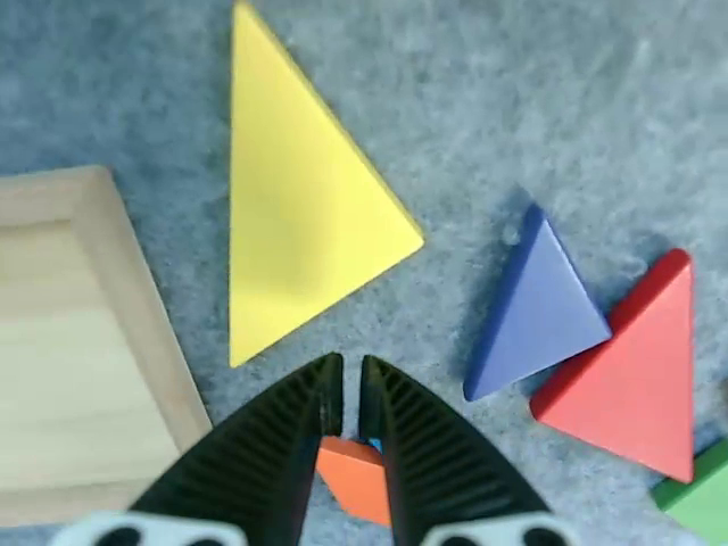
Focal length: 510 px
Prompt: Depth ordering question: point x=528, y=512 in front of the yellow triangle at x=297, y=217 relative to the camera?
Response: yes

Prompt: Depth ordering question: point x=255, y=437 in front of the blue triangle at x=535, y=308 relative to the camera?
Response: yes

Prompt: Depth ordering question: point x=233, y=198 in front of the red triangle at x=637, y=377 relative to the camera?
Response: yes

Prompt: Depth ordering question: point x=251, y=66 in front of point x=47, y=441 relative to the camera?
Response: yes

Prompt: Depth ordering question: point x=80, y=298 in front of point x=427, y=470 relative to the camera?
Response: no

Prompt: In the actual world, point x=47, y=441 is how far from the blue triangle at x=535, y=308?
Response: 6.5 in

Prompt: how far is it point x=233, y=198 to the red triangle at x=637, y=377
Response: 5.0 in

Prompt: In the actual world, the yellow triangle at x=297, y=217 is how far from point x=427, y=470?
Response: 2.6 in

